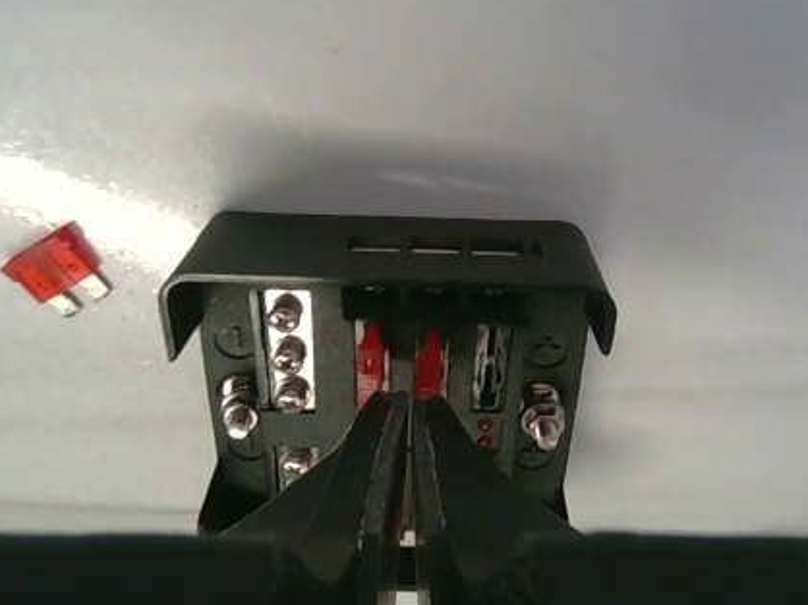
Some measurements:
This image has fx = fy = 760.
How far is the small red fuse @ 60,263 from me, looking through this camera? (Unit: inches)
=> 7.0 in
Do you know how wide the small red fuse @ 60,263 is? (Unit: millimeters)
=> 19 mm
